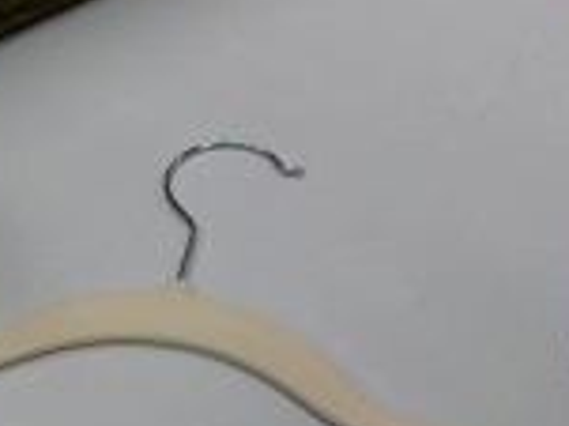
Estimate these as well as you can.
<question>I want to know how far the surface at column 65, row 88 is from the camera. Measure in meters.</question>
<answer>The estimated depth of the surface at column 65, row 88 from the camera is 0.350 m.</answer>
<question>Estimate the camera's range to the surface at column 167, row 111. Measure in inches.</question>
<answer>The camera sees the surface at column 167, row 111 at a depth of 13.4 in.</answer>
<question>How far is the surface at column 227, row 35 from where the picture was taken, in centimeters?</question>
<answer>From where the picture was taken, the surface at column 227, row 35 is about 38.2 cm away.</answer>
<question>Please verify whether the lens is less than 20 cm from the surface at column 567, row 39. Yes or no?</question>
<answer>no</answer>
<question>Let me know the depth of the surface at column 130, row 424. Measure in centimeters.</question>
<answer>The distance between the lens and the surface at column 130, row 424 is 23.7 cm.</answer>
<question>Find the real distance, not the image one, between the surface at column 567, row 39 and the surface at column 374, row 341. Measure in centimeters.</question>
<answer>The distance separating the surface at column 567, row 39 and the surface at column 374, row 341 is roughly 19.7 cm.</answer>
